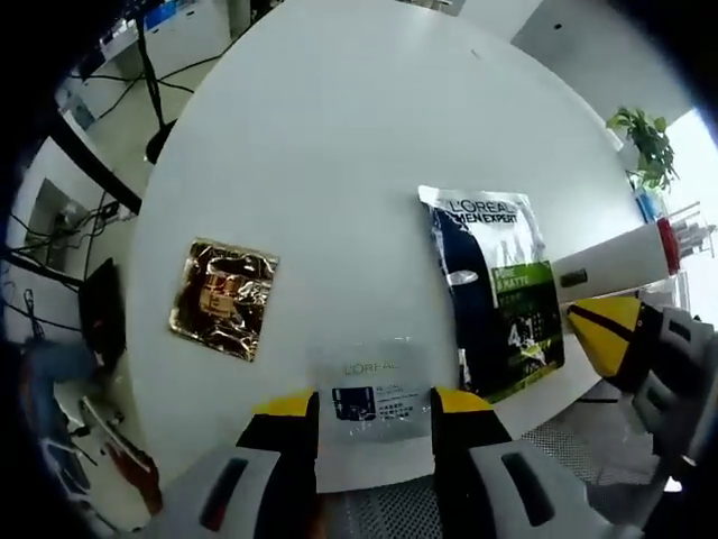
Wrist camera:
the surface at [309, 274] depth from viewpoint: 0.132 m.
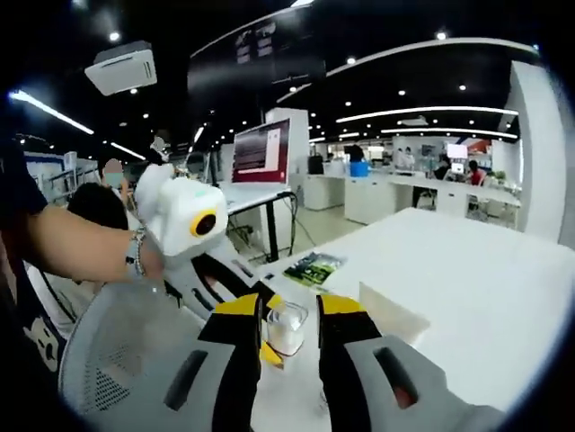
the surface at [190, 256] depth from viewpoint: 0.157 m.
